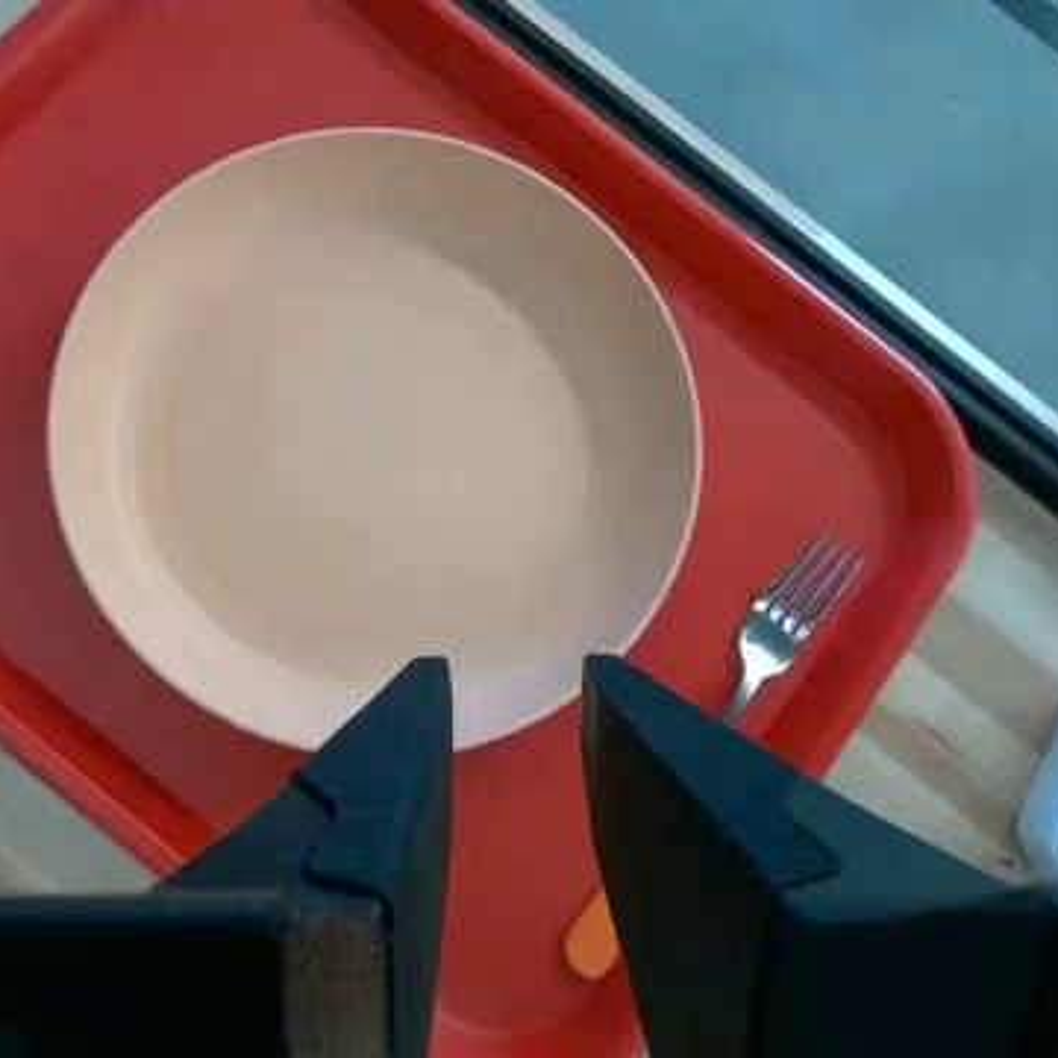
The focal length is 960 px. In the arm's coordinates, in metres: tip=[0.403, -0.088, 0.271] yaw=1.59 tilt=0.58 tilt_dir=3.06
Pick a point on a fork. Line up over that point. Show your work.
Fork: at (786, 615)
Where the gripper would land: (412, 732)
Error right in the image ≈ 0.160 m
Error up in the image ≈ 0.050 m
Image right, in the arm's axes = (cos(yaw), sin(yaw)) = (cos(1.59), sin(1.59)) = (-0.019, 1.000)
Image up, in the arm's axes = (-sin(yaw), cos(yaw)) = (-1.000, -0.019)
Move = error right · image right + error up · image up = 0.160 · (-0.019, 1.000) + 0.050 · (-1.000, -0.019) = (-0.053, 0.159) m
Target = tip + move = (0.403, -0.088) + (-0.053, 0.159) = (0.350, 0.071) m
Length of the move = √((-0.053)² + 0.159²) = 0.168 m
Lined up before the move (within 0.02 m)? 0.168 ≥ 0.02, so no
